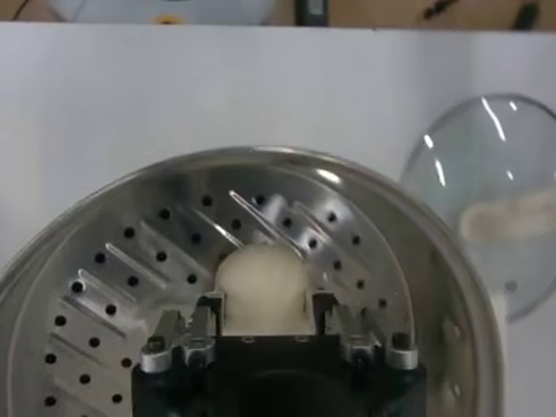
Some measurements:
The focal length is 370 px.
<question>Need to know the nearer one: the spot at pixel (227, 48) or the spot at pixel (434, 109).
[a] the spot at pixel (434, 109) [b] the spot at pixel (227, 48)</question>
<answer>[b] the spot at pixel (227, 48)</answer>
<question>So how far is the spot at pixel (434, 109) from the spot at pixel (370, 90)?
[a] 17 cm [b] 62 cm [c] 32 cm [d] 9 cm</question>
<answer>[d] 9 cm</answer>
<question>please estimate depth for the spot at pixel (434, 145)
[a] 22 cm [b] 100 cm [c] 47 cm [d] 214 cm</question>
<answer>[c] 47 cm</answer>
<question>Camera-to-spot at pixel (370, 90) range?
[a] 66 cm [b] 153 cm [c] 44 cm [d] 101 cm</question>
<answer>[c] 44 cm</answer>
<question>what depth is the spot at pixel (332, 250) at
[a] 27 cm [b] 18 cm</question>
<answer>[a] 27 cm</answer>
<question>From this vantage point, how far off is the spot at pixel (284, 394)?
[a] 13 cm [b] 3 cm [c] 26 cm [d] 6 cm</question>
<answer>[a] 13 cm</answer>
